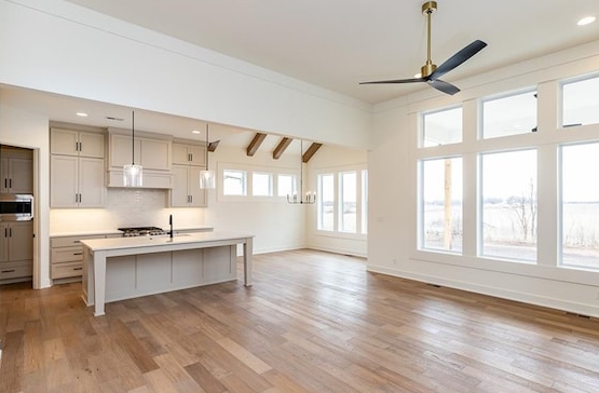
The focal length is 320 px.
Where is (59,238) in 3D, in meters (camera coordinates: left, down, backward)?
(4.12, 0.73, -5.68)

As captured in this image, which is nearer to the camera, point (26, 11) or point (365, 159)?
point (26, 11)

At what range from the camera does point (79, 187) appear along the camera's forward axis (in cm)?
630

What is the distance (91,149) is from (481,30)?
6.88 metres

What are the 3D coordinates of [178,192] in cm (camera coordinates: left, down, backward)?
(276, -8, -743)

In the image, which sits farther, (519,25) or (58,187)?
(58,187)

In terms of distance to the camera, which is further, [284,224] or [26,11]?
[284,224]

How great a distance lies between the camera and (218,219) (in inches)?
328

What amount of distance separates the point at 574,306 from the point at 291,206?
23.4 ft

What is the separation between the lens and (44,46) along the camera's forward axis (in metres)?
3.17

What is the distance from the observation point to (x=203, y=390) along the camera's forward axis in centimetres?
239

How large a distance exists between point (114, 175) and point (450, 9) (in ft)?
20.8

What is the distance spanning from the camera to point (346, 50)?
410 centimetres

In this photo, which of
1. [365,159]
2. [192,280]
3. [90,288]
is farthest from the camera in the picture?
[365,159]

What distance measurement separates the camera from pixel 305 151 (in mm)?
9894

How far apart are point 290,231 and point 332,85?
17.5 feet

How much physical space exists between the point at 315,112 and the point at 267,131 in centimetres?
109

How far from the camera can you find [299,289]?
5.11 meters

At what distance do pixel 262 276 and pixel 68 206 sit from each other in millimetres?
3861

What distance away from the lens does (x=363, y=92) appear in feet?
18.6

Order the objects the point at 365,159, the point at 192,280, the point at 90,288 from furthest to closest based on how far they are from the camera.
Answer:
1. the point at 365,159
2. the point at 192,280
3. the point at 90,288

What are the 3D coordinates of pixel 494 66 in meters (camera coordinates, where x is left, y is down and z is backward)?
(-2.87, -1.90, -4.52)

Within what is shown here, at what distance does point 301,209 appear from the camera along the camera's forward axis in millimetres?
10058
